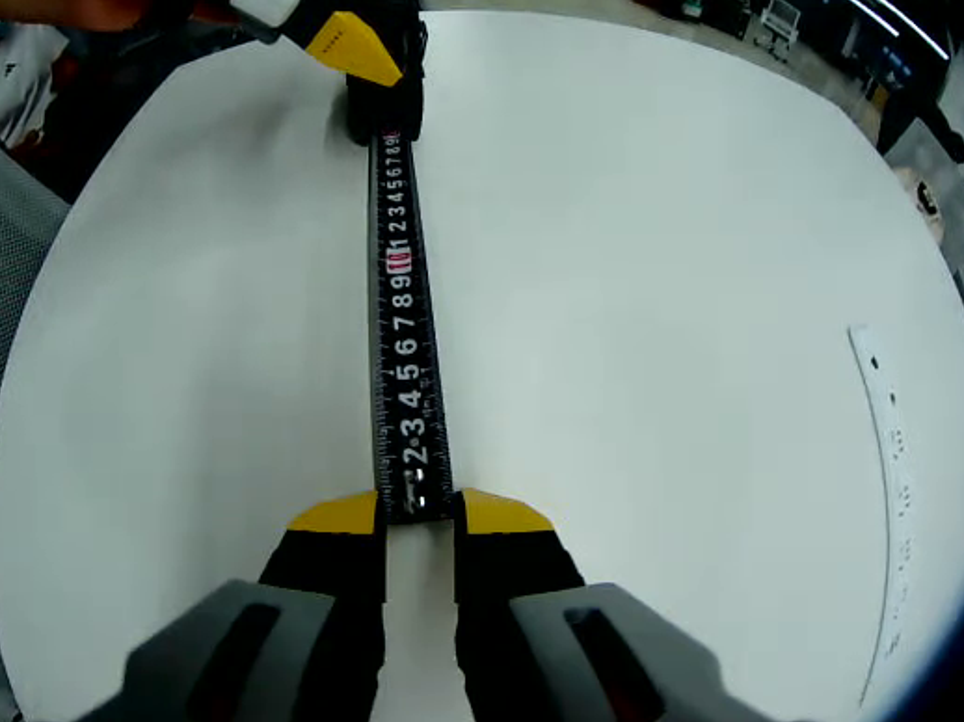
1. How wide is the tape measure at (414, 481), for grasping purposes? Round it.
About 1 in.
